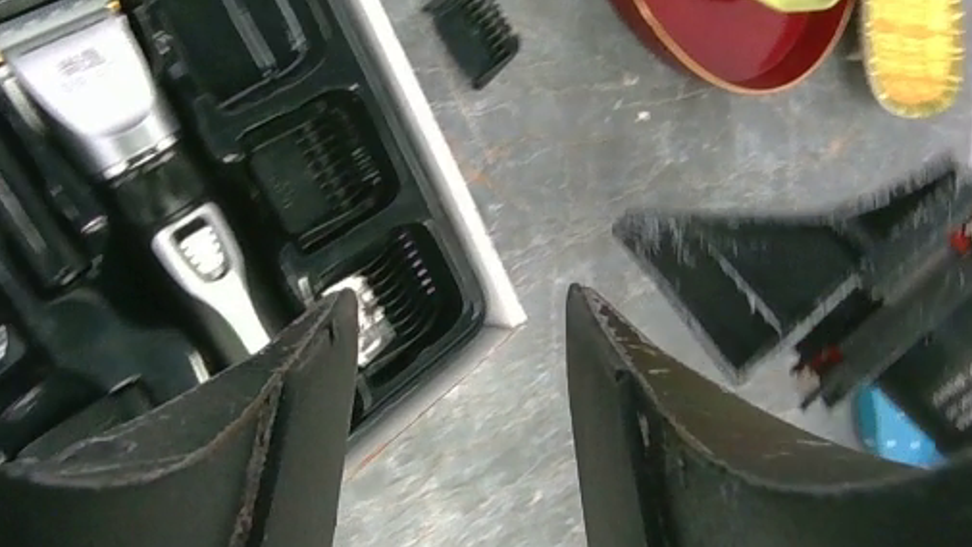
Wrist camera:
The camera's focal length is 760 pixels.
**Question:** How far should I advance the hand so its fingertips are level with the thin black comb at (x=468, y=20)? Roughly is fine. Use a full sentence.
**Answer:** Along the tool axis, the thin black comb at (x=468, y=20) sits beyond the tool tip by 9 inches.

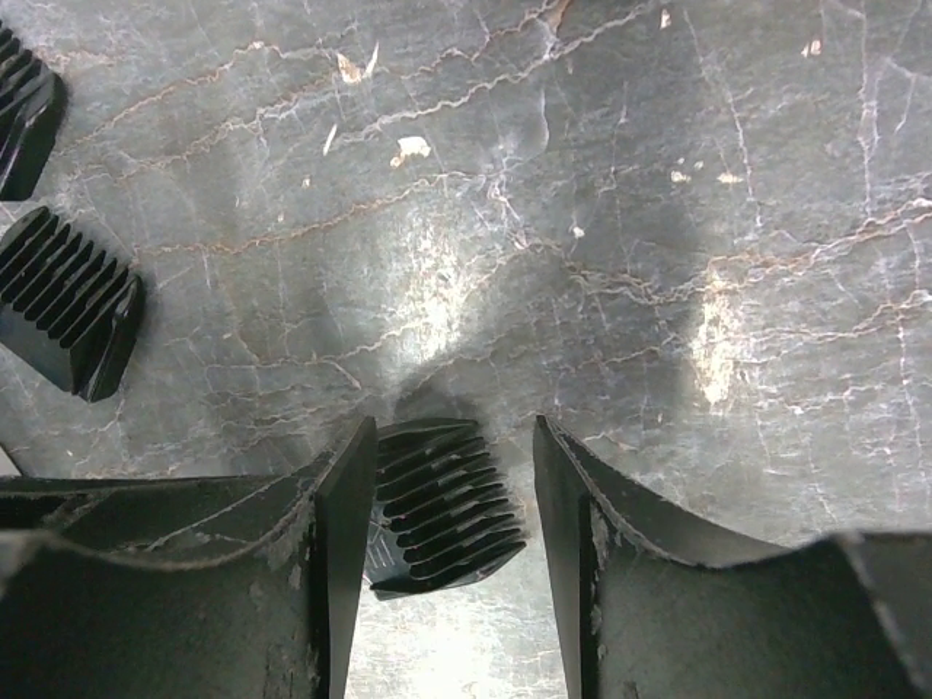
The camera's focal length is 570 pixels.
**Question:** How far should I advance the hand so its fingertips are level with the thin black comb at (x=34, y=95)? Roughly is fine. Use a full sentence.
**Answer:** Along the tool axis, the thin black comb at (x=34, y=95) sits beyond the tool tip by 3 inches.

